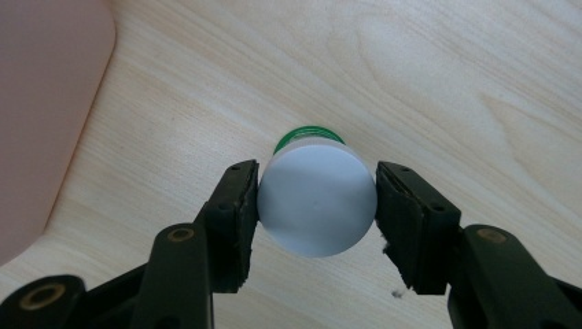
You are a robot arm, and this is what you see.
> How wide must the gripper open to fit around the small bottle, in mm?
37 millimetres
